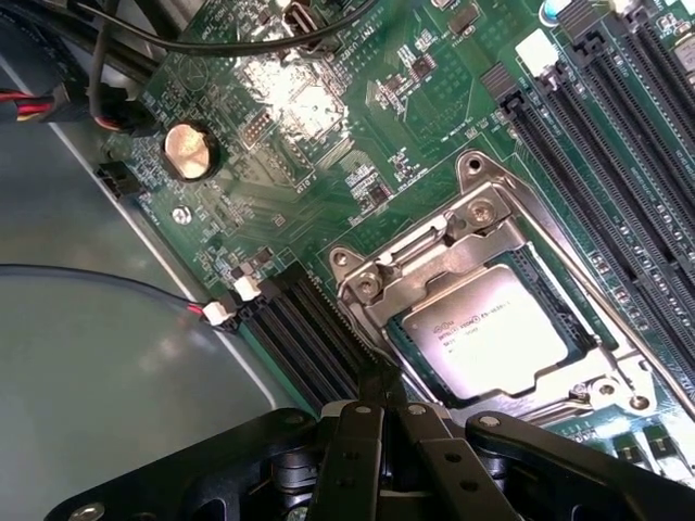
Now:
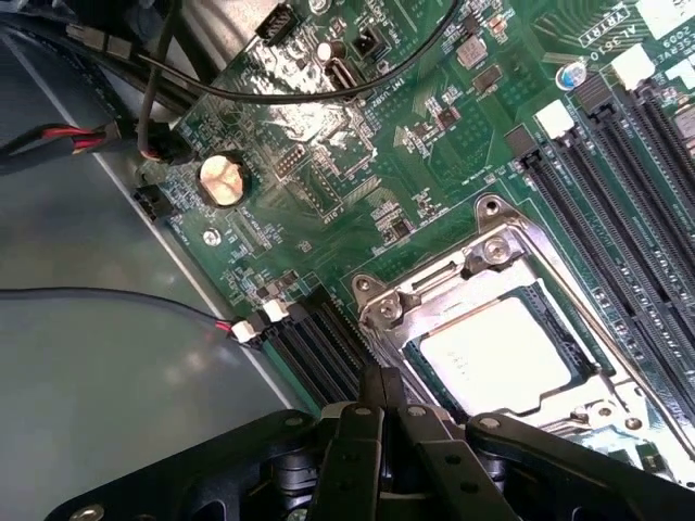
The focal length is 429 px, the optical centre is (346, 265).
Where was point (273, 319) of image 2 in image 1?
[244, 298]
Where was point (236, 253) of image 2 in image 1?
[208, 231]
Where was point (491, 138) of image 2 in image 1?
[470, 87]
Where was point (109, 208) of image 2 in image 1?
[70, 186]
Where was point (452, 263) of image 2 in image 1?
[433, 228]
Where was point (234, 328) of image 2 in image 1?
[205, 310]
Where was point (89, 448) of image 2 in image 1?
[35, 437]
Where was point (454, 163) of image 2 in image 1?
[432, 118]
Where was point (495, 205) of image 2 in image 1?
[478, 163]
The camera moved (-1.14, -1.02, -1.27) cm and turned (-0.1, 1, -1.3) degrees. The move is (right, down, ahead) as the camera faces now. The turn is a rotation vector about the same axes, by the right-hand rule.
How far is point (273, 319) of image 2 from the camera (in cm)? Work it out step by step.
In image 1: (244, 298)
Lens distortion: small
Without the rotation = (244, 298) rotated by (0.1, -1, 1.3) degrees = (235, 295)
Parallax in x = 235 − 273 = -38 px
Pixels from centre = 235 − 346 = -111 px
Depth = (focal length × move right − pixels from centre × move ahead) / parallax = (429 × (-1.14) − (-111) × (-1.27)) / (-38) = (-489.06 − 140.97) / (-38) = -630.03 / (-38) = 16.6 cm
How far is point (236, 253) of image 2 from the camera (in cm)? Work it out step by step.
In image 1: (208, 231)
Lens distortion: small
Without the rotation = (208, 231) rotated by (0.1, -1, 1.3) degrees = (200, 227)
Parallax in x = 200 − 236 = -36 px
Pixels from centre = 200 − 346 = -146 px
Depth = (focal length × move right − pixels from centre × move ahead) / parallax = (429 × (-1.14) − (-146) × (-1.27)) / (-36) = (-489.06 − 185.42) / (-36) = -674.48 / (-36) = 18.7 cm
